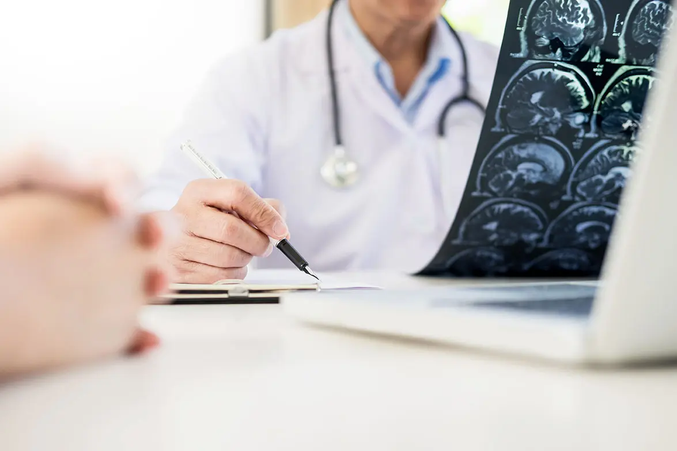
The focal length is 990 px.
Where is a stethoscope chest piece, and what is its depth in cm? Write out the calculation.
Position in the image: (340, 169)
Edge pixels: (333, 149), (346, 187)
Size in pixels = √((346 − 333)² + (187 − 149)²) = 40 px
Physical size ≈ 6.5 cm
Distance from the camera = focal length × physical size / size in pixels = 990 × 6.5 / 40 = 160.9 cm
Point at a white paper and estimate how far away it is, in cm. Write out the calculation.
Position in the image: (304, 280)
Edge pixels: (247, 276), (381, 288)
Size in pixels = √((381 − 247)² + (288 − 276)²) = 135 px
Physical size ≈ 13.5 cm
Distance from the camera = focal length × physical size / size in pixels = 990 × 13.5 / 135 = 99.0 cm
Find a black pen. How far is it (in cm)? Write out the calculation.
Position in the image: (277, 243)
Edge pixels: (184, 143), (317, 280)
Size in pixels = √((317 − 184)² + (280 − 143)²) = 191 px
Physical size ≈ 19.9 cm
Distance from the camera = focal length × physical size / size in pixels = 990 × 19.9 / 191 = 103.1 cm
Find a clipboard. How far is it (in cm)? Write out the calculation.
Position in the image: (231, 292)
Edge pixels: (161, 296), (320, 288)
Size in pixels = √((320 − 161)² + (296 − 288)²) = 159 px
Physical size ≈ 13.8 cm
Distance from the camera = focal length × physical size / size in pixels = 990 × 13.8 / 159 = 85.9 cm
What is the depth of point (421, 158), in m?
1.661
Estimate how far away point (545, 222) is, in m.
1.026
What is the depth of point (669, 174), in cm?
55.2
